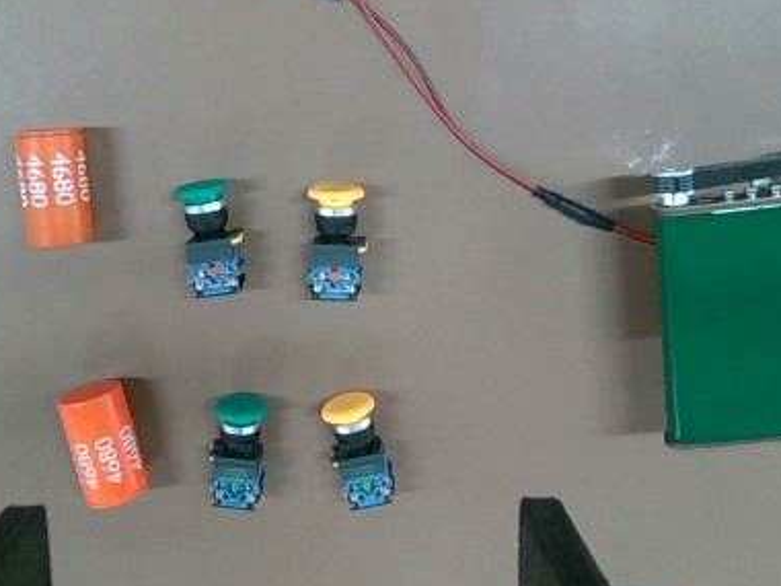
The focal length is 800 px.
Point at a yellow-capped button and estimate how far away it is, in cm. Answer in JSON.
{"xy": [344, 410], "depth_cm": 56.4}
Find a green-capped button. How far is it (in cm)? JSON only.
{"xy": [239, 410], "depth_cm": 57.0}
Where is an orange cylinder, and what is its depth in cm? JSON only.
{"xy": [52, 153], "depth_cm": 53.1}
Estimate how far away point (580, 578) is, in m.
0.119
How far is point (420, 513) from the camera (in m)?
0.601
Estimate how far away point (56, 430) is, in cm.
60.6
